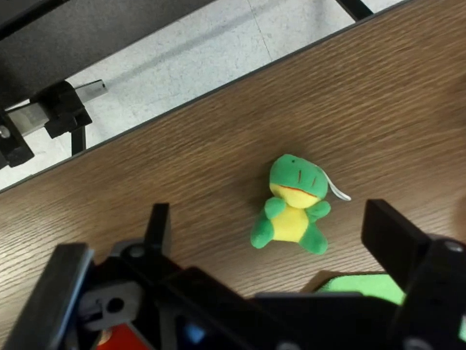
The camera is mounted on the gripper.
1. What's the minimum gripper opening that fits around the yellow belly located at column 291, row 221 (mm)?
26mm.
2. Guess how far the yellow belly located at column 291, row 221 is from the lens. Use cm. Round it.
24cm.
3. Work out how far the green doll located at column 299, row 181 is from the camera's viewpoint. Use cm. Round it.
23cm.
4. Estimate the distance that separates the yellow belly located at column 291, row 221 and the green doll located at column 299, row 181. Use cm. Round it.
3cm.
